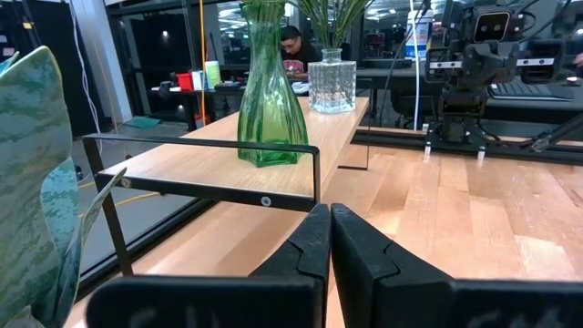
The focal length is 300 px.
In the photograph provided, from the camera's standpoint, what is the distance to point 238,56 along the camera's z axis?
3952mm

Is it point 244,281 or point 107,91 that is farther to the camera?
point 107,91

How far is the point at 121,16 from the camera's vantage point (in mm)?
4140

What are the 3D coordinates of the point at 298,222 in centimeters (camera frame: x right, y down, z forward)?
(0.6, 8.2, 43.5)

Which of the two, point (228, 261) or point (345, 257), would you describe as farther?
point (228, 261)

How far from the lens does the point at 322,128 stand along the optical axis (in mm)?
355

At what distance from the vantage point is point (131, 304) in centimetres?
3.6

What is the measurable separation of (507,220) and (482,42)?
11.23 inches

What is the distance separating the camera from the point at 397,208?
459 mm

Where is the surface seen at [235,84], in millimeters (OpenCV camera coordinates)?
(-460, -647, 2307)

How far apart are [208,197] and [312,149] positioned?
0.09m

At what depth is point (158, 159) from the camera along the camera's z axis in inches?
10.86

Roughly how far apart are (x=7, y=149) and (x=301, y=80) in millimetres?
2546

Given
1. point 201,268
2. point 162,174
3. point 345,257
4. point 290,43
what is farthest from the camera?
point 290,43

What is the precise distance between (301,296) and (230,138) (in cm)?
31.1

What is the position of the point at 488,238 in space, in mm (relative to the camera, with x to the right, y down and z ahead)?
(252, 92, 378)

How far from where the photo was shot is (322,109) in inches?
17.25

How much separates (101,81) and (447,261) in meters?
4.87

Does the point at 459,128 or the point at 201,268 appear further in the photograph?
the point at 459,128

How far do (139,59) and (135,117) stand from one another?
90.5 centimetres

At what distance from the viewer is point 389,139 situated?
2.403ft

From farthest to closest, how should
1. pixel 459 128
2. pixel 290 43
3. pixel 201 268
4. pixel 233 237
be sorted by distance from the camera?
pixel 290 43
pixel 459 128
pixel 233 237
pixel 201 268

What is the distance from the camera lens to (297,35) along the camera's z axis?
2.95m
